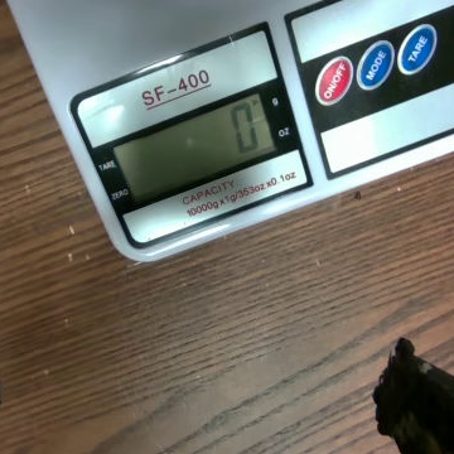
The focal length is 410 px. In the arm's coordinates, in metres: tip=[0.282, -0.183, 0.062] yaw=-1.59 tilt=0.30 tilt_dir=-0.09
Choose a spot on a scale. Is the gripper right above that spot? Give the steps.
Scale: pixel (208, 139)
Going straight down, the gripper lands at: (190, 284)
Error right in the picture ≈ 0.005 m
Error up in the picture ≈ 0.056 m
Picture right, in the arm's axes = (cos(yaw), sin(yaw)) = (cos(-1.59), sin(-1.59)) = (-0.019, -1.000)
Picture up, in the arm's axes = (-sin(yaw), cos(yaw)) = (1.000, -0.019)
Move = error right × picture right + error up × picture up = 0.005 × (-0.019, -1.000) + 0.056 × (1.000, -0.019) = (0.056, -0.006) m
Goal = tip + move = (0.282, -0.183) + (0.056, -0.006) = (0.338, -0.189) m
Length of the move = √(0.056² + (-0.006)²) = 0.056 m
Lined up (within 0.02 m)? 0.056 ≥ 0.02, so no
